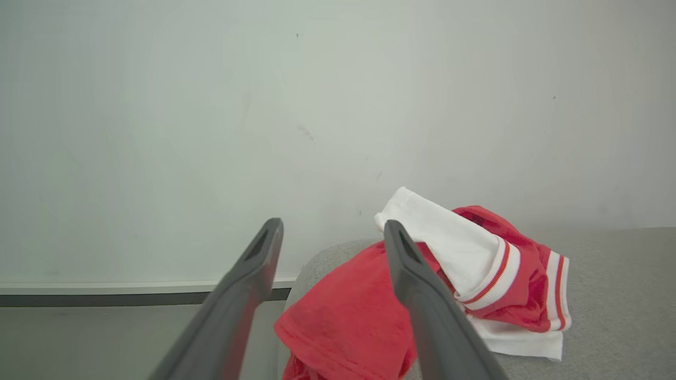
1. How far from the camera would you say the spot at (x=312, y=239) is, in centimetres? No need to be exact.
The depth is 61 cm.
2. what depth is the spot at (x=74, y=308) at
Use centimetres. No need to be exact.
57 cm or so.
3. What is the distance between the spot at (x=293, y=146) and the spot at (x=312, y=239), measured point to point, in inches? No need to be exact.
Estimated: 9 in.
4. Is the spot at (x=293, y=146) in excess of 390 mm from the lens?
yep
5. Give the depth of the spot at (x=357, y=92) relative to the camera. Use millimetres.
Close to 474 mm.
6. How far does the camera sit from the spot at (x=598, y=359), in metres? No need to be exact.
Somewhere near 0.18 m.
